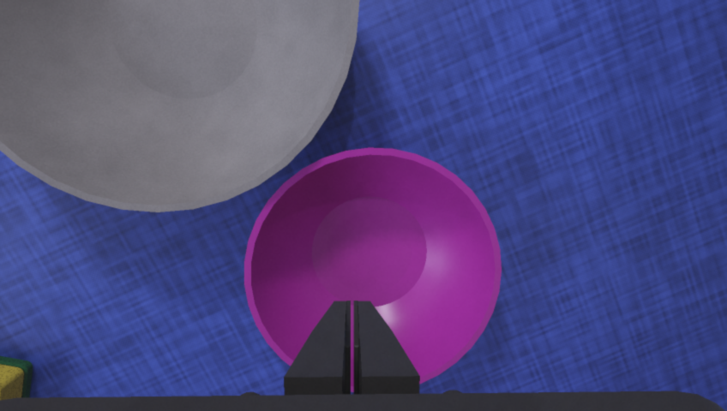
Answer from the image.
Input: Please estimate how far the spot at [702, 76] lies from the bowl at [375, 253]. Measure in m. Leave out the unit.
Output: 0.196
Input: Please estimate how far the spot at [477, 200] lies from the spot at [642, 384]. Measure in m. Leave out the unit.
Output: 0.174
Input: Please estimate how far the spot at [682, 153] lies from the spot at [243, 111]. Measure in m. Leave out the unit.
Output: 0.235
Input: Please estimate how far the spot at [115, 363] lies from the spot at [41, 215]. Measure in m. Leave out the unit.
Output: 0.090
